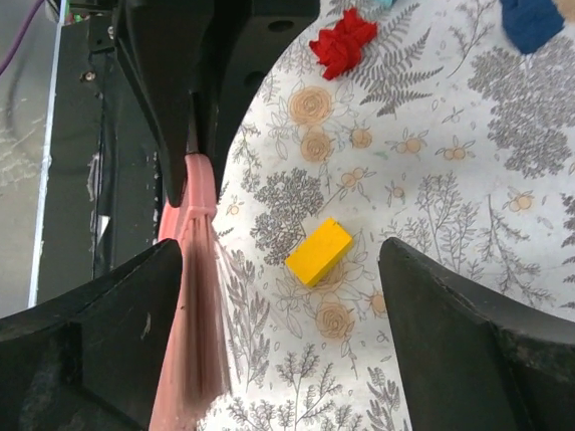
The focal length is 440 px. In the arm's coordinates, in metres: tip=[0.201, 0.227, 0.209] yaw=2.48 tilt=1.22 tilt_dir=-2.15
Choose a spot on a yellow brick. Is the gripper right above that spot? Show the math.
Yellow brick: pixel (326, 245)
Where the gripper would land: (341, 303)
Offset right in the picture ≈ -0.007 m
Offset up in the picture ≈ 0.040 m
Picture right, in the arm's axes = (cos(yaw), sin(yaw)) = (cos(2.48), sin(2.48)) = (-0.789, 0.614)
Picture up, in the arm's axes = (-sin(yaw), cos(yaw)) = (-0.614, -0.789)
Move = offset right · picture right + offset up · picture up = -0.007 · (-0.789, 0.614) + 0.040 · (-0.614, -0.789) = (-0.019, -0.036) m
Target = tip + move = (0.201, 0.227) + (-0.019, -0.036) = (0.182, 0.191) m
Length of the move = √((-0.019)² + (-0.036)²) = 0.041 m
Lined up (within 0.02 m)? 0.041 ≥ 0.02, so no
